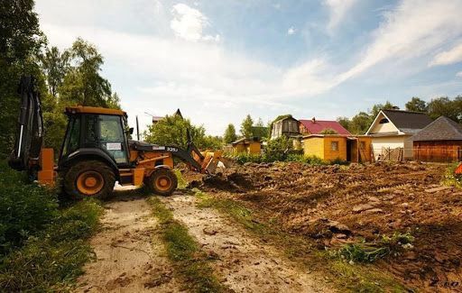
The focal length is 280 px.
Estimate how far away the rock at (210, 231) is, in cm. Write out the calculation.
Endpoints: (202, 230), (218, 232)
True span ~ 31.7 cm
Span in pixels = sqrt((218 - 202)**2 + (232 - 230)**2) = 16 px
Depth = focal length * true span / span in pixels = 280 * 31.7 / 16 = 554.8 cm
